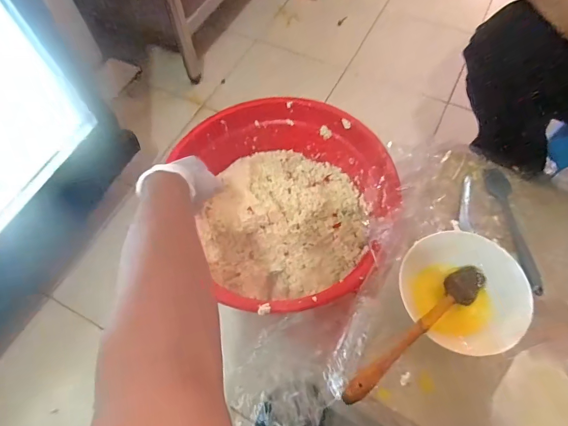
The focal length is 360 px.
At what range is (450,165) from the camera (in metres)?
0.59

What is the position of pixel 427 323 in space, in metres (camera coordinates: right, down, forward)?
(0.167, 0.129, 0.419)

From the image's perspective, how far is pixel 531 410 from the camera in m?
0.42

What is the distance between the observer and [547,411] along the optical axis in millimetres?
426

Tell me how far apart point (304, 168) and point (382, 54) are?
0.48 metres

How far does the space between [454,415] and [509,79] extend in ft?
1.60

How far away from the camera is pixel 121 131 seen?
756 millimetres

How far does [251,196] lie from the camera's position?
30.18 inches

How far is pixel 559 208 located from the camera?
1.760 ft

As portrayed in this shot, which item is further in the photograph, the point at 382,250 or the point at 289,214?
the point at 289,214

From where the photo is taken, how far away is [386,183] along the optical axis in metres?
0.65

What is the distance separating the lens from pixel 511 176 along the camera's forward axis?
0.57 metres

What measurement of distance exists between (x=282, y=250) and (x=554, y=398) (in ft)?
1.59

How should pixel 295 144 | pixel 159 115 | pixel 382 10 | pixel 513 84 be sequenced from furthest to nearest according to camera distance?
pixel 382 10 > pixel 159 115 > pixel 295 144 > pixel 513 84

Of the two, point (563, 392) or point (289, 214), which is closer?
point (563, 392)

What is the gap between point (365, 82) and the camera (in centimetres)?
104.7

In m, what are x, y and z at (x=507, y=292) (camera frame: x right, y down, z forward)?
(0.278, 0.099, 0.448)

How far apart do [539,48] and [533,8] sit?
5.2cm

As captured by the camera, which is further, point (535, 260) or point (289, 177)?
point (289, 177)

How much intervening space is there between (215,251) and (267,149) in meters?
0.26

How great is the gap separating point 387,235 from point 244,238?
30.4 cm

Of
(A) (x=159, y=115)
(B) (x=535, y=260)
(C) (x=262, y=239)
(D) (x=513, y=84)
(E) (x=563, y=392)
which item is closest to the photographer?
(E) (x=563, y=392)

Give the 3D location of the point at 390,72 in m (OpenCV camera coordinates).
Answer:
(0.300, -0.398, 1.027)
